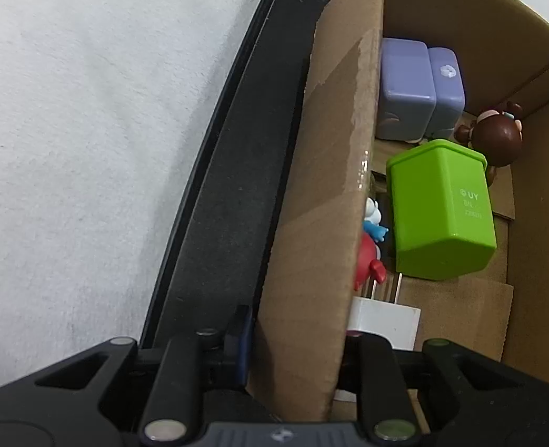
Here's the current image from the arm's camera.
Prompt: I'd like the distance from the camera to pixel <214, 27>.
[a] 11 cm
[b] 20 cm
Response: [b] 20 cm

Prompt: Could you estimate how far the white plug at <383, 323> is from the camera?
[a] 15 cm
[b] 9 cm
[c] 25 cm
[d] 41 cm
Response: [a] 15 cm

Prompt: What depth would a depth sensor at the camera report for pixel <73, 32>?
[a] 5 cm
[b] 9 cm
[c] 18 cm
[d] 3 cm
Response: [c] 18 cm

Prompt: How far from the camera would you say pixel <443, 57> is?
[a] 17 cm
[b] 10 cm
Response: [a] 17 cm

Prompt: distance from camera to the green block at <441, 210>?
[a] 142 cm
[b] 15 cm
[c] 31 cm
[d] 67 cm
Response: [b] 15 cm

